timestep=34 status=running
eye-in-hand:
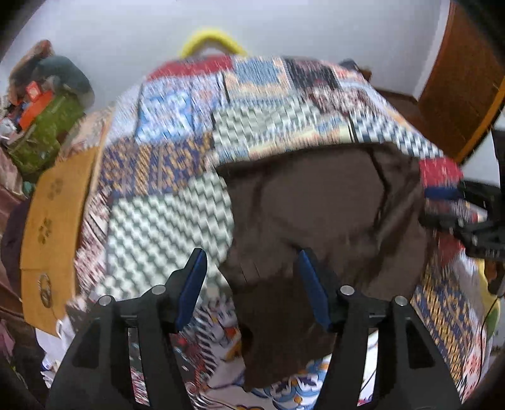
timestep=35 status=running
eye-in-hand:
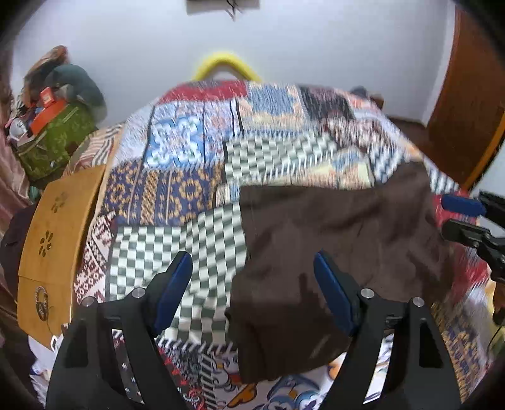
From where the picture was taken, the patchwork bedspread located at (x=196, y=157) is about 37.9cm away.
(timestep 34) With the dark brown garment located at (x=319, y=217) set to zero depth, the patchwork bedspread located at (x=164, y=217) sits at 11.4cm.
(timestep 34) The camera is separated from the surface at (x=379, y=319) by 5.7cm.
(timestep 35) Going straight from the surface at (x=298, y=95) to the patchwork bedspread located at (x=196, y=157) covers 33.1cm.
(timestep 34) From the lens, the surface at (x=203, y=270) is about 10.4cm away.
